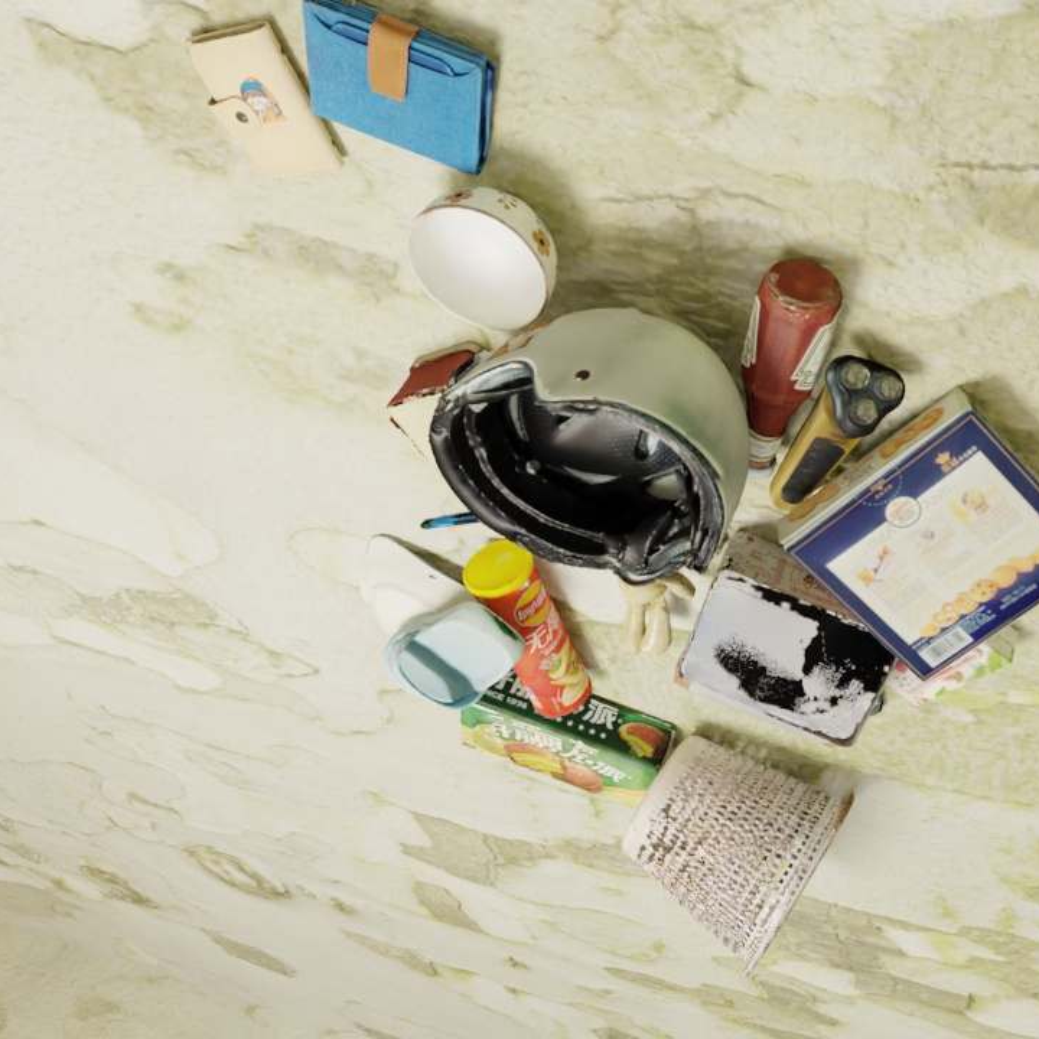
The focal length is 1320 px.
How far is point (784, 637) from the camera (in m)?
1.165
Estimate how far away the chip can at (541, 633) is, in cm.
136.5
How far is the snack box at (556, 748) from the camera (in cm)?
151.3
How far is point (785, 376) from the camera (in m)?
0.969
